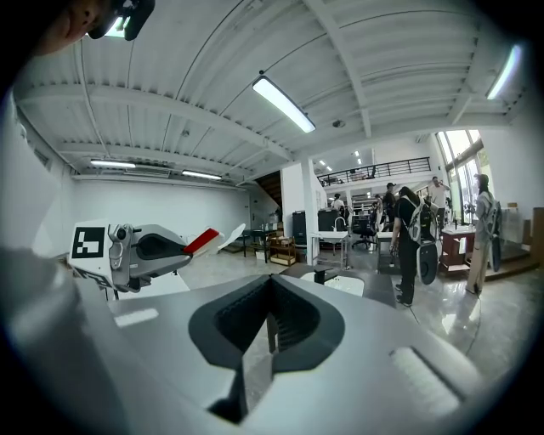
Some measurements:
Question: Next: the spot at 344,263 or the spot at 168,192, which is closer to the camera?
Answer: Closer: the spot at 344,263

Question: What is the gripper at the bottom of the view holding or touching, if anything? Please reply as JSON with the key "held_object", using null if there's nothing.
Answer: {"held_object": null}

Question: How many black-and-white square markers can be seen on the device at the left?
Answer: There is one black-and-white square marker.

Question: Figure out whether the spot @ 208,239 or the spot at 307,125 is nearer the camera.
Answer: The spot @ 208,239 is nearer.

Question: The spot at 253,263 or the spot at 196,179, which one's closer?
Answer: Should be the spot at 253,263.

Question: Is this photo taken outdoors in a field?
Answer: No, it's indoors.

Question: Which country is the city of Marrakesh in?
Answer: Morocco

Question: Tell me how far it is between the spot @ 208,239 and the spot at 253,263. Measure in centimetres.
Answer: The distance is about 350 centimeters.

